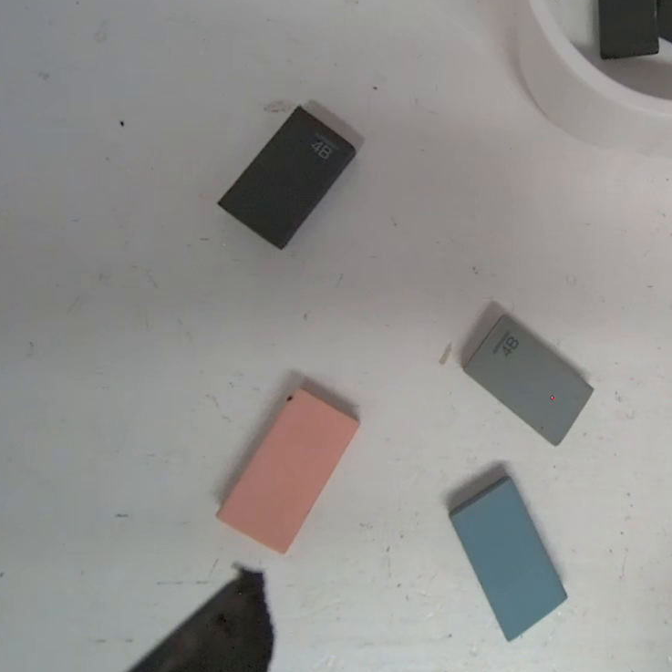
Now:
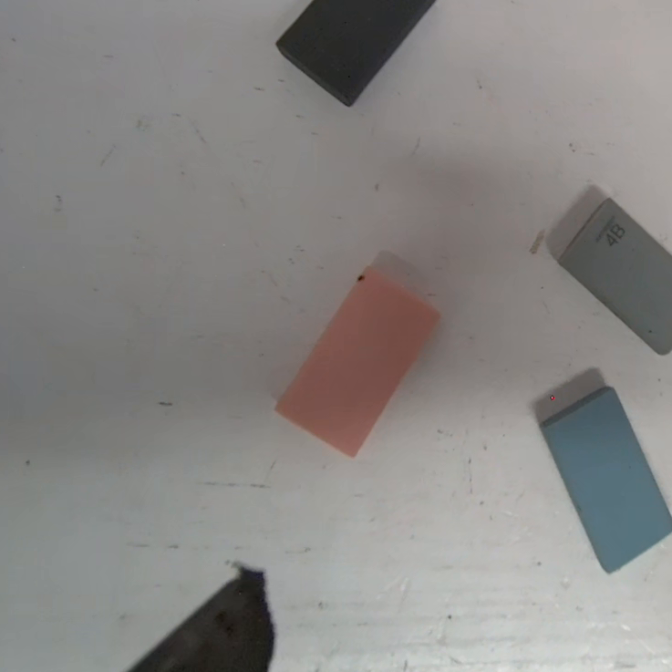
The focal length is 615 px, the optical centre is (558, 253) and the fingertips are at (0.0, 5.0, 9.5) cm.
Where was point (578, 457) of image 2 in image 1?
[482, 539]
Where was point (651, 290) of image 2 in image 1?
[542, 391]
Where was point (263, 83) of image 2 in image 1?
[207, 234]
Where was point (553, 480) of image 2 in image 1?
[461, 561]
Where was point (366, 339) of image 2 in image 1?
[296, 449]
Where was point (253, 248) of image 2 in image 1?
[199, 376]
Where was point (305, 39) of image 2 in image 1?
[243, 197]
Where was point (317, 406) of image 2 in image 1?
[253, 510]
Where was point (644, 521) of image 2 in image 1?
[540, 592]
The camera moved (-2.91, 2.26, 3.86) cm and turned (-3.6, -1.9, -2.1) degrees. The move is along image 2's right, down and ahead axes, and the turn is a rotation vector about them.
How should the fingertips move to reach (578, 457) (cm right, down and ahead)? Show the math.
Match in image 1: (482, 539)
Lens distortion: small
Corrected for the turn = (482, 539) rotated by (3.6, 1.9, 2.1) degrees = (495, 490)
Parallax in x = 495 − 578 = -83 px
Pixels from centre = 495 − 558 = -63 px
Depth = (focal length × move right − pixels from centre × move ahead) ÷ parallax = (615 × (-2.91) − (-63) × 3.86) ÷ (-83) = (-1789.65 − (-243.18)) ÷ (-83) = -1546.47 ÷ (-83) = 18.6 cm
Right of the camera ≈ 0.6 cm
Down from the camera ≈ 5.8 cm
From the fingertips = (right, down, depth) − fingertips = (0.6, 5.8, 18.6) − (0.0, 5.0, 9.5) = (0.6, 0.8, 9.1) cm
Between the fingers? no
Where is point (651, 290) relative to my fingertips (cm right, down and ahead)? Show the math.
Match in image 1: (542, 391)
Lens distortion: small
Corrected for the turn = (542, 391) rotated by (3.6, 1.9, 2.1) degrees = (558, 351)
Parallax in x = 558 − 651 = -93 px
Pixels from centre = 558 − 558 = 0 px
Depth = (focal length × move right − pixels from centre × move ahead) ÷ parallax = (615 × (-2.91) − 0 × 3.86) ÷ (-93) = (-1789.65 − 0) ÷ (-93) = -1789.65 ÷ (-93) = 19.2 cm
Right of the camera = (x − centre x) × depth ÷ focal length = (651 − 558) × 19.2 ÷ 615 = 2.9 cm
Down from the camera = (y − centre y) × depth ÷ focal length = (290 − 253) × 19.2 ÷ 615 = 1.2 cm
From the fingertips = (right, down, depth) − fingertips = (2.9, 1.2, 19.2) − (0.0, 5.0, 9.5) = (2.9, -3.8, 9.7) cm
Between the fingers? no
